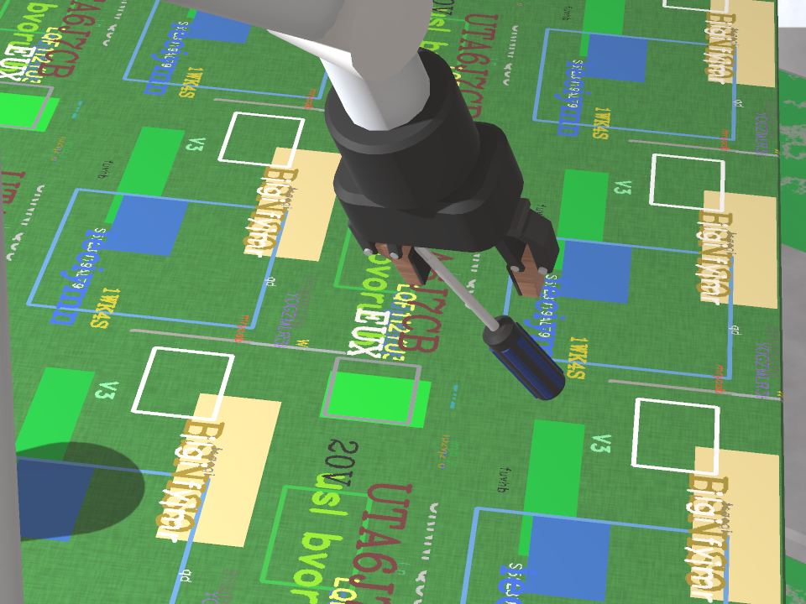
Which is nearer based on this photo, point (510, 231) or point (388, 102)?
point (388, 102)

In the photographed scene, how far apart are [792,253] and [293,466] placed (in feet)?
3.70

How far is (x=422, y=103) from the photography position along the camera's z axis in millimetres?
1220

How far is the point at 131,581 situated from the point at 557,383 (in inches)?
10.80

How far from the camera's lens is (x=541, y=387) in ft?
4.65

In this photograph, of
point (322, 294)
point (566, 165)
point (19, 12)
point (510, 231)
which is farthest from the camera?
point (19, 12)

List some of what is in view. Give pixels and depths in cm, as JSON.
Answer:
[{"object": "screwdriver", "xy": [508, 341], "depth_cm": 139.0}]

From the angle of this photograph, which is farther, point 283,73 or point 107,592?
point 283,73

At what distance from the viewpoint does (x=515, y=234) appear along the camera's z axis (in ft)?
4.22

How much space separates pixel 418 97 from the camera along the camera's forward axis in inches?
47.84

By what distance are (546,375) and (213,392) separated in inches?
11.94

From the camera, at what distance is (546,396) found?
4.666 ft

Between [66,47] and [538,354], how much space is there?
28.61 inches

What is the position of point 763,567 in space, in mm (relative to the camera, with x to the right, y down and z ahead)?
(212, 156, 1524)

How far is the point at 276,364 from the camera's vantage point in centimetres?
167.2

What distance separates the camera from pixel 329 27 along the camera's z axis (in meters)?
1.15

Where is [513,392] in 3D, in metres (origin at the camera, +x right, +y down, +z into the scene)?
(0.071, 0.058, 1.659)

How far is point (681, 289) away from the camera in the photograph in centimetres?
176.9
